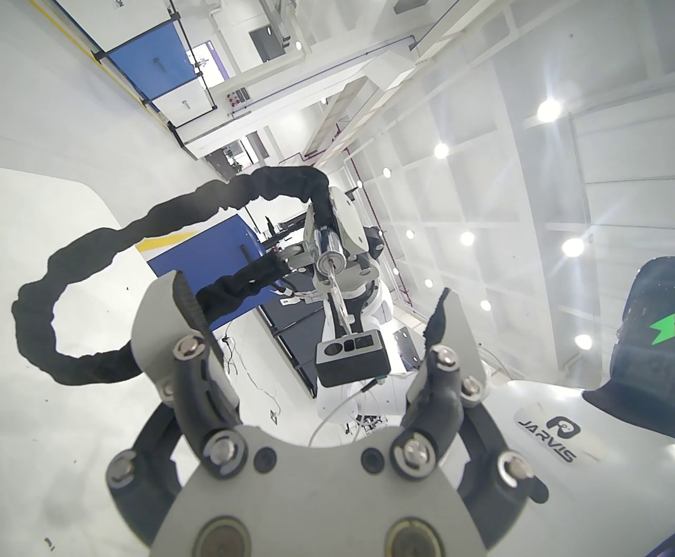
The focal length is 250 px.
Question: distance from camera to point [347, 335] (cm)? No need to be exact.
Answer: It's roughly 21 cm from the lens.

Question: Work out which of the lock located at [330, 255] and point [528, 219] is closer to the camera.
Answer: That's the lock located at [330, 255].

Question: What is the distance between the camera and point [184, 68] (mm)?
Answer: Its depth is about 3341 mm.

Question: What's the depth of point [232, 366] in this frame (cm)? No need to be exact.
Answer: I'd estimate 222 cm.

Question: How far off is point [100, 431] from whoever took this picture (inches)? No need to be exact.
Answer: Approximately 11 in.

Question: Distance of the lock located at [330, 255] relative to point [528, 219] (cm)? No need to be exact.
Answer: Straight line: 429 cm.

